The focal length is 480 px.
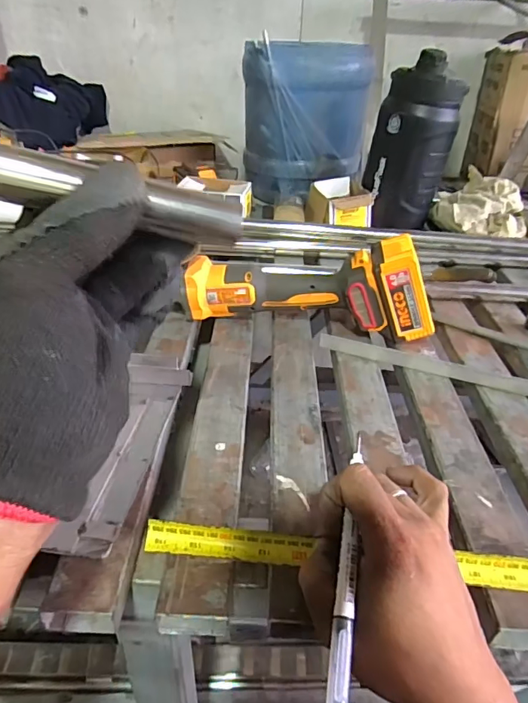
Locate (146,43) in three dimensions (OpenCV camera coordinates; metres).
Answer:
(-0.296, -0.773, 1.191)

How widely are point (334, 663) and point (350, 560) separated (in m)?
0.05

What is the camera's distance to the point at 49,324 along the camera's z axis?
17.6 centimetres

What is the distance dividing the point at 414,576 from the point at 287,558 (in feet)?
0.35

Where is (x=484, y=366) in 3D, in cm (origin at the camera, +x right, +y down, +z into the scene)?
(25.8, 1.8, 55.7)

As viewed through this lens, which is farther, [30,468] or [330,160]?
[330,160]

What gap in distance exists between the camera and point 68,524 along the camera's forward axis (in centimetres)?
36.0

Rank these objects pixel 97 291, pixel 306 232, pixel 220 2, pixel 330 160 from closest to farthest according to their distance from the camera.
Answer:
1. pixel 97 291
2. pixel 306 232
3. pixel 330 160
4. pixel 220 2

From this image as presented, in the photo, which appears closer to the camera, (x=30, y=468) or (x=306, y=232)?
(x=30, y=468)

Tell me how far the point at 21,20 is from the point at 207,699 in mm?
1515

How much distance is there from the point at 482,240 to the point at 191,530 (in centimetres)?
70.8

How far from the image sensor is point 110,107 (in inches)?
49.12

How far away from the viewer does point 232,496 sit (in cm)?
39.4

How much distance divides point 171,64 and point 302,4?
0.35 meters

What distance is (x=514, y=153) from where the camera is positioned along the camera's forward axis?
2.959 feet

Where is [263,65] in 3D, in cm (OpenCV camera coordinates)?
(-0.2, -53.5, 88.8)

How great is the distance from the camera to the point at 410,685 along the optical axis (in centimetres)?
26.0

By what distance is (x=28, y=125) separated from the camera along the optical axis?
104.3 centimetres

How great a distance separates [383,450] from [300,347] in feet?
0.60

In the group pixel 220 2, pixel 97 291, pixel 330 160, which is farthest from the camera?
pixel 220 2

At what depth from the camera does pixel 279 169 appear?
39.20 inches

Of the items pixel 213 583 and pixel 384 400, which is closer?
pixel 213 583

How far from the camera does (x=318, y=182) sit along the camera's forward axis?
2.990 ft
